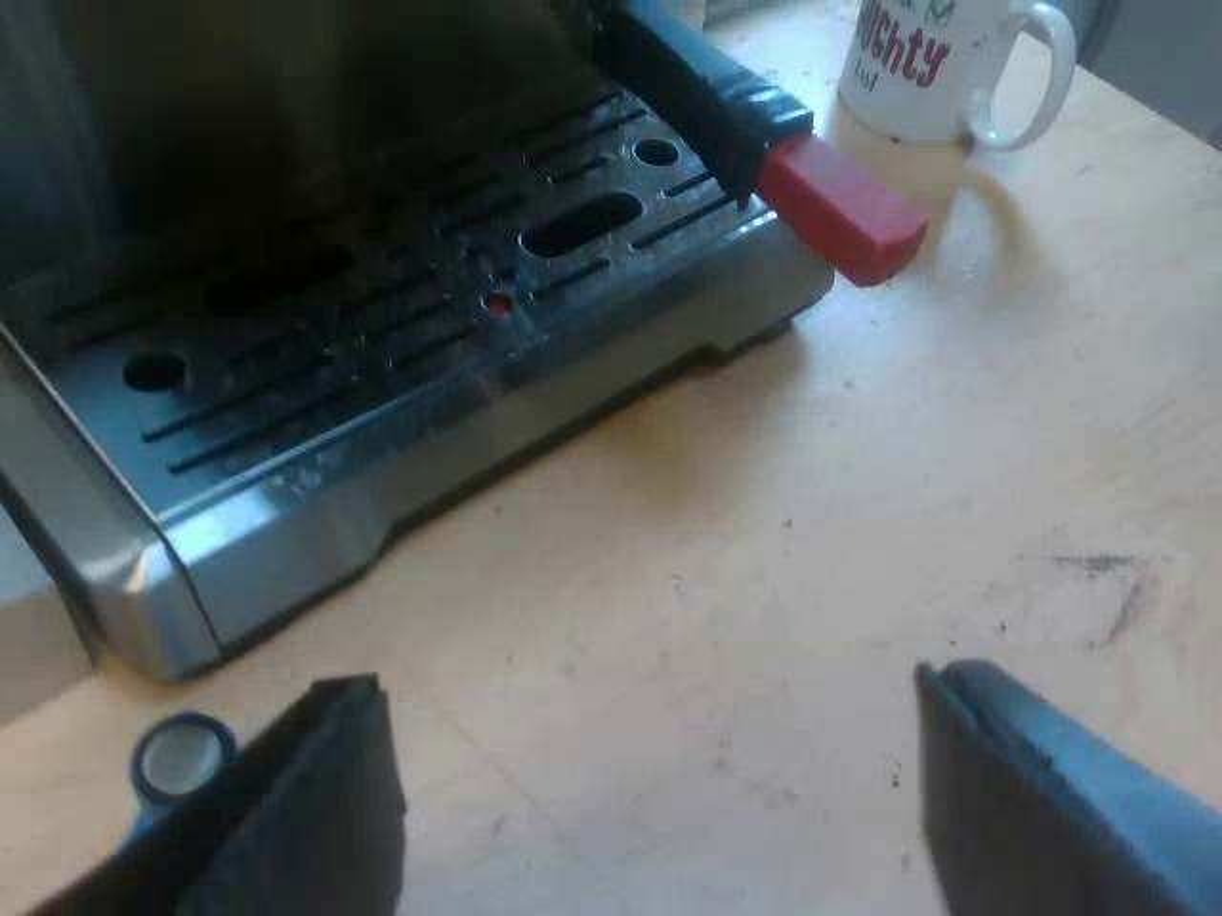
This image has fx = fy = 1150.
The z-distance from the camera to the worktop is 425 mm.
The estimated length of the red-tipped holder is 49 mm.
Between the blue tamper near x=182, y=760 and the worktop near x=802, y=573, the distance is 228 mm.
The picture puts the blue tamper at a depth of 277 mm.
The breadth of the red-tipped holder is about 26 mm.
